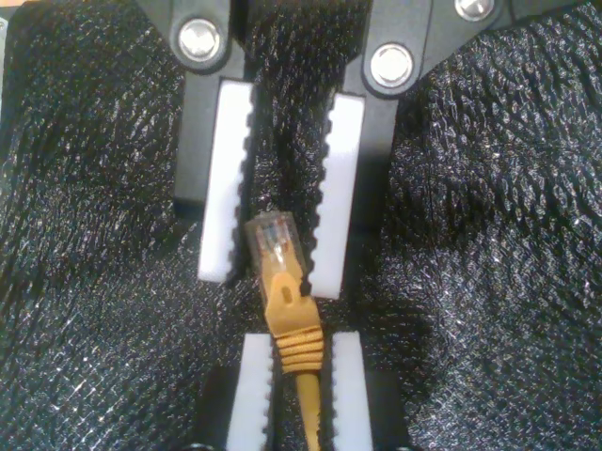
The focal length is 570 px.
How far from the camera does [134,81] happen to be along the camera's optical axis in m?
0.407

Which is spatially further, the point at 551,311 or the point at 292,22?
the point at 292,22

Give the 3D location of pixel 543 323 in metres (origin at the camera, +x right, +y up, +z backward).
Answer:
(0.143, -0.061, -0.352)

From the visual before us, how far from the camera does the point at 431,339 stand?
0.357 metres

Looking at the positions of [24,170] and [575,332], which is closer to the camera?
[575,332]

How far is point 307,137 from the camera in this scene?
38.6cm

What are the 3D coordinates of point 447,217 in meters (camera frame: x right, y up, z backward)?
(0.089, 0.004, -0.369)

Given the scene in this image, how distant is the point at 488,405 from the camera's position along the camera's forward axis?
1.138ft

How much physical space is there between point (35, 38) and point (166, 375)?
1.063 ft

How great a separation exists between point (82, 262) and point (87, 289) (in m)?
0.019

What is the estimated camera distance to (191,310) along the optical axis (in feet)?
1.236

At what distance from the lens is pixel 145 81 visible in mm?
406

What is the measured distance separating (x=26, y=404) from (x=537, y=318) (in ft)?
1.101

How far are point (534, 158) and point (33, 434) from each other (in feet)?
1.226

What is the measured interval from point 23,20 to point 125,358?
0.265 meters

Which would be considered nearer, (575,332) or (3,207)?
(575,332)

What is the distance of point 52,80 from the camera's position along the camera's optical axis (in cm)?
41.7

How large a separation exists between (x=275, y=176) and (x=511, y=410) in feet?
0.678

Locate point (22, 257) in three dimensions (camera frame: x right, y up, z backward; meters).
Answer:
(-0.199, -0.024, -0.401)

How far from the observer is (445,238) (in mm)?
367

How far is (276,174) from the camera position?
1.261 feet
